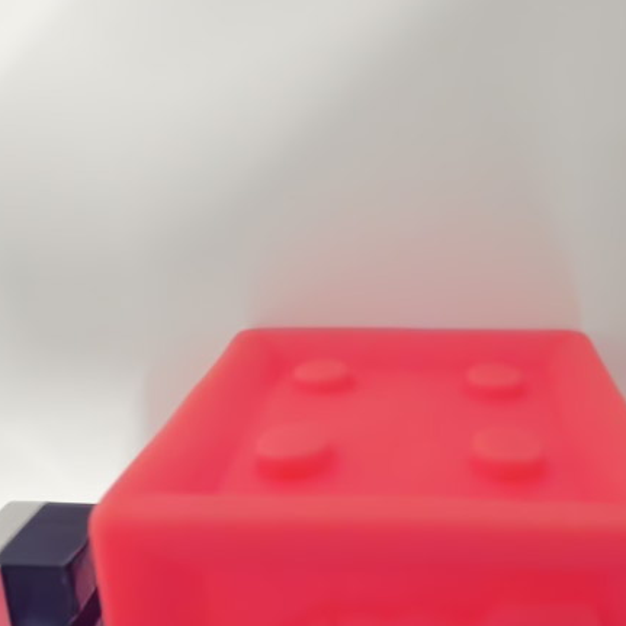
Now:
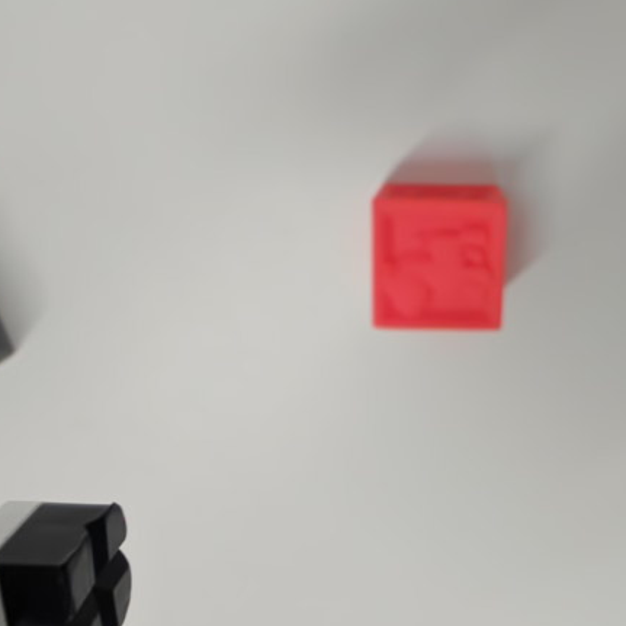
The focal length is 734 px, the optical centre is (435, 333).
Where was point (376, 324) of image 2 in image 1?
out of view
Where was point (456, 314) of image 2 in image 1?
out of view
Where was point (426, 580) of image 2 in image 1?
out of view
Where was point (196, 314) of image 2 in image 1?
out of view
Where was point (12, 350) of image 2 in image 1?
out of view
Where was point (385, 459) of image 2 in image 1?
out of view
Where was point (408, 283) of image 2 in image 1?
out of view
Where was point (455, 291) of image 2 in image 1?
out of view
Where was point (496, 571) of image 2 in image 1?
out of view
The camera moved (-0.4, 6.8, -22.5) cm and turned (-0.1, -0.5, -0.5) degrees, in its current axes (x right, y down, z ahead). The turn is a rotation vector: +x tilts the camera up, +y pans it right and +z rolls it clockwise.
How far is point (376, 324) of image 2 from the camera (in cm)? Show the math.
Same point in image 1: out of view, so can't triangulate
Estimated depth ~ 30.4 cm
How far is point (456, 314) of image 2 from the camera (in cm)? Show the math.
Same point in image 1: out of view, so can't triangulate
Estimated depth ~ 30.3 cm
